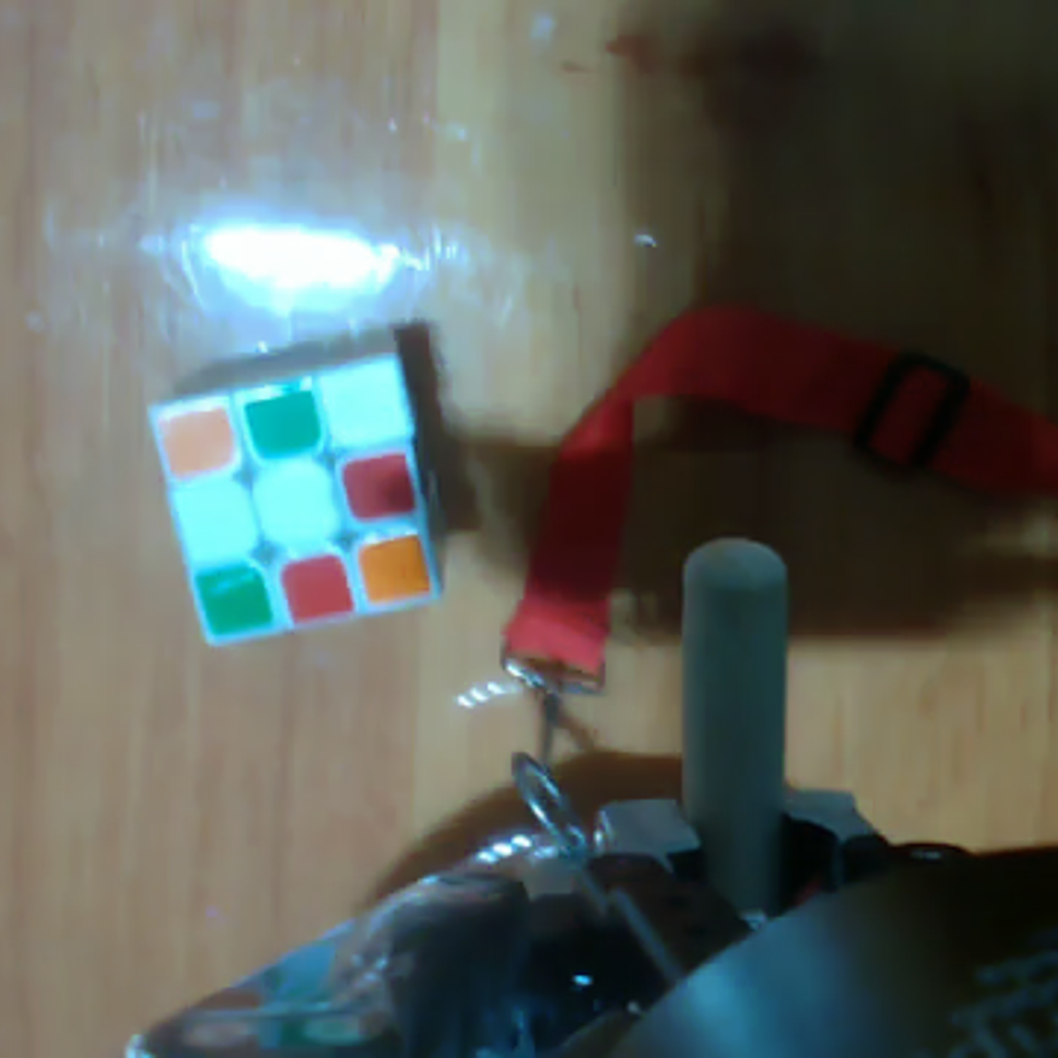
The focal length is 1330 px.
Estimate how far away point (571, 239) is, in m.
0.333
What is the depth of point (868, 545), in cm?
35.5
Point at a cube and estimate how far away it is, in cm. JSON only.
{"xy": [295, 480], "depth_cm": 28.9}
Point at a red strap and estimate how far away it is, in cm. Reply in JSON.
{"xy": [742, 357], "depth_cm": 33.4}
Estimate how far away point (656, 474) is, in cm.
34.8
